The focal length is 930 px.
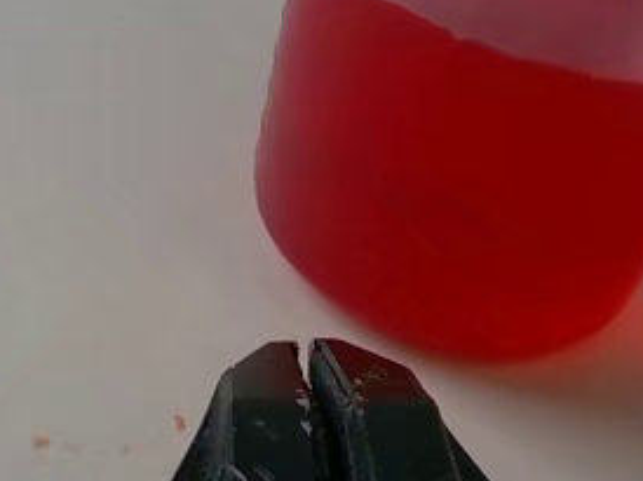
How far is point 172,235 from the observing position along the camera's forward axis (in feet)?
0.623

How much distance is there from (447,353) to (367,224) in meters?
0.032

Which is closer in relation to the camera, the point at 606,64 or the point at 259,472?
the point at 259,472

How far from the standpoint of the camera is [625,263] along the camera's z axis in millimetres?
178

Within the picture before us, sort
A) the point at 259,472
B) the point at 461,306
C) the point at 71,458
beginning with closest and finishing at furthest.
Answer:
the point at 259,472, the point at 71,458, the point at 461,306

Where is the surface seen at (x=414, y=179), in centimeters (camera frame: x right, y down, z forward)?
(1.5, -1.0, 16.0)

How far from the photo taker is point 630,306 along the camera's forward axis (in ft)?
0.677

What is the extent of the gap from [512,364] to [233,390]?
114 mm

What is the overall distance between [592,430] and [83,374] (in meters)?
0.093

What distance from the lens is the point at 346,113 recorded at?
161mm

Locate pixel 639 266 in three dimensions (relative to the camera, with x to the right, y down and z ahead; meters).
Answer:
(0.060, 0.005, 0.185)

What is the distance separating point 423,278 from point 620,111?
1.75 inches

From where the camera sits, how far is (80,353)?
15.9 cm

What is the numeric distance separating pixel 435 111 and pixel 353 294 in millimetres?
44

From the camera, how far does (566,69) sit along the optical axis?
0.472 feet

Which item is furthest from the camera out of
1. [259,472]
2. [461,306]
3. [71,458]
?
[461,306]

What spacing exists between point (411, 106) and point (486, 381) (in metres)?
0.057

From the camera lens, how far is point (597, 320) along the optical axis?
19.0 centimetres

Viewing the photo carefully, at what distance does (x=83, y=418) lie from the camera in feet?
0.486

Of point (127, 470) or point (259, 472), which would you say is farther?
point (127, 470)

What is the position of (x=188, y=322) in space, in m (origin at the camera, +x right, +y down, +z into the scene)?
(-0.025, 0.016, 0.172)

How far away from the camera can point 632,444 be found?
174 millimetres
